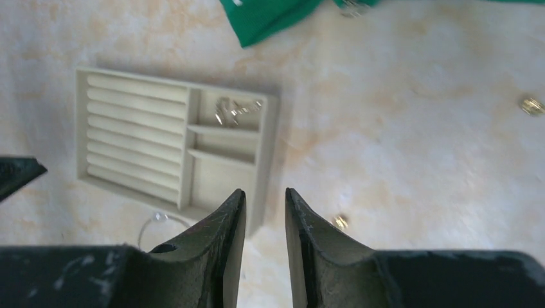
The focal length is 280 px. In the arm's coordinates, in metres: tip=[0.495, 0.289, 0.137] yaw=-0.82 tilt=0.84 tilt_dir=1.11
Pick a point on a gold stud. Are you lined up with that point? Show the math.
Gold stud: at (528, 105)
Going straight down, the gripper lands at: (311, 167)
Offset right in the image ~ 0.152 m
Offset up in the image ~ 0.052 m
Image right, in the arm's axes = (cos(yaw), sin(yaw)) = (cos(-0.82), sin(-0.82)) = (0.682, -0.731)
Image up, in the arm's axes = (-sin(yaw), cos(yaw)) = (0.731, 0.682)
Move = offset right * image right + offset up * image up = 0.152 * (0.682, -0.731) + 0.052 * (0.731, 0.682) = (0.142, -0.076) m
Target = tip + move = (0.495, 0.289) + (0.142, -0.076) = (0.637, 0.213) m
Distance to move = sqrt(0.142**2 + (-0.076)**2) = 0.161 m
Lined up (within 0.02 m)? 0.161 >= 0.02, so no
